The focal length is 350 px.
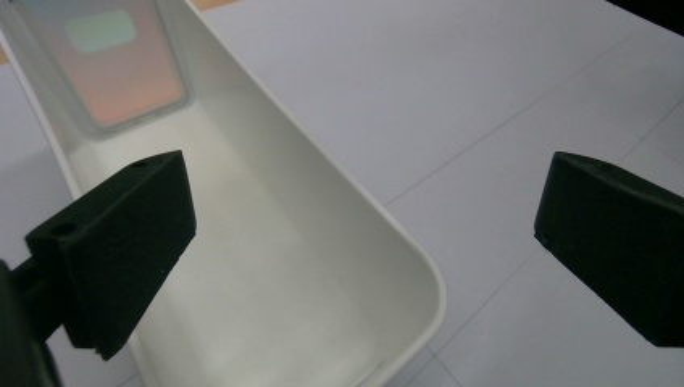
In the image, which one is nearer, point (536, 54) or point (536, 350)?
point (536, 350)

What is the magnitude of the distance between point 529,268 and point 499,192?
0.063 meters

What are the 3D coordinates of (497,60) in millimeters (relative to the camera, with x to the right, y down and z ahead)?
(173, -146, 381)

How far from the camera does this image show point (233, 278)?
210 millimetres

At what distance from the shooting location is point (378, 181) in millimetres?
267

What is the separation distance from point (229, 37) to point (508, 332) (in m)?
0.353

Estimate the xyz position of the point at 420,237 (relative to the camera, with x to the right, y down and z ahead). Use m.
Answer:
(0.055, 0.031, 0.243)

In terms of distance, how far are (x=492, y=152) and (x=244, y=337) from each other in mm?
242

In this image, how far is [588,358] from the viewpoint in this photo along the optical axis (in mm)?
207

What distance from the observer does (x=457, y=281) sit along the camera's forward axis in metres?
0.227

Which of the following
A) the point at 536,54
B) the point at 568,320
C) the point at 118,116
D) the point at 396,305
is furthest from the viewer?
the point at 536,54

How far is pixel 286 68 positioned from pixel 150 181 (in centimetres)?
28.7

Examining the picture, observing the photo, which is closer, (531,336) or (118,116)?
(531,336)

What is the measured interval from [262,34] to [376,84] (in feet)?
0.440

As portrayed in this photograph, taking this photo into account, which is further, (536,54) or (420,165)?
(536,54)

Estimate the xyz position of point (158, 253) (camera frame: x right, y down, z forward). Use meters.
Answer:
(-0.039, 0.013, 0.075)

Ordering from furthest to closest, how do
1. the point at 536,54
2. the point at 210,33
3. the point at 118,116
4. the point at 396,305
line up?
the point at 536,54 > the point at 118,116 > the point at 210,33 > the point at 396,305

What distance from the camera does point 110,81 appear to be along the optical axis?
0.252 m

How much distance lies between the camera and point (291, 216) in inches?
9.21

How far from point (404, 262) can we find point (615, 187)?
8.4 cm

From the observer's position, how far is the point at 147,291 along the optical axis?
7.1 centimetres

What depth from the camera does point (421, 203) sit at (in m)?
0.260

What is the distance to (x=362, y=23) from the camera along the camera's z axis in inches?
15.52
